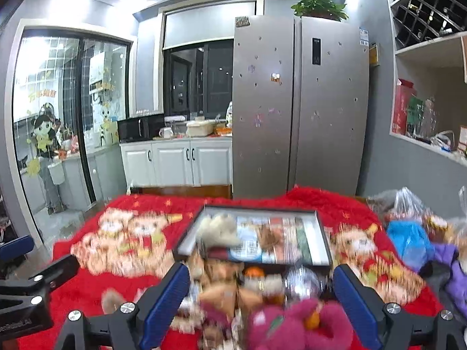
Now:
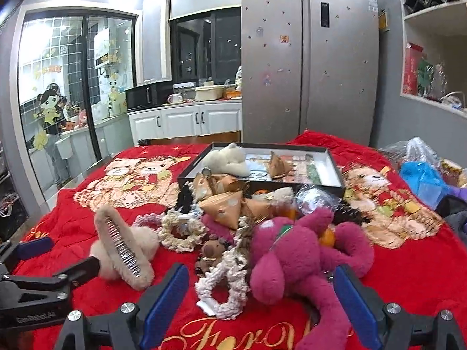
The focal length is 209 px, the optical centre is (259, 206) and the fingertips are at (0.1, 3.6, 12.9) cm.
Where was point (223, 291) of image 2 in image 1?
out of view
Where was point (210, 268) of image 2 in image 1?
out of view
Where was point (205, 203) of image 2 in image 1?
[202, 293]
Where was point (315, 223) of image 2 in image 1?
[302, 313]
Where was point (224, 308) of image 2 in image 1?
out of view
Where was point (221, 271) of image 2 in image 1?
out of view
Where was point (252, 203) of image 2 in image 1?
[246, 294]
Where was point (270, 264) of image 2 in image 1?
out of view
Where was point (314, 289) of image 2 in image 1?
out of view
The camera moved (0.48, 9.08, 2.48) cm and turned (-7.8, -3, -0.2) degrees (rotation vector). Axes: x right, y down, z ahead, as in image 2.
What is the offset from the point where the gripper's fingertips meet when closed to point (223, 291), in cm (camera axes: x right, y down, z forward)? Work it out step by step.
Match in image 1: out of view, so can't triangulate
Estimated depth ≈ 21.6 cm
Right of the camera ≈ -4.1 cm
Down from the camera ≈ 9.5 cm
From the fingertips = (right, down, depth) − fingertips = (-4.1, 9.5, 21.6) − (0.1, 3.6, 12.9) = (-4.2, 5.9, 8.7) cm
Between the fingers? no
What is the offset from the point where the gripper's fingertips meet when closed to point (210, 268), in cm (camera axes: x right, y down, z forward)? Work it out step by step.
Match in image 1: out of view, so can't triangulate
Estimated depth ≈ 22.3 cm
Right of the camera ≈ -5.6 cm
Down from the camera ≈ 7.0 cm
From the fingertips = (right, down, depth) − fingertips = (-5.6, 7.0, 22.3) − (0.1, 3.6, 12.9) = (-5.7, 3.4, 9.4) cm
Between the fingers? no
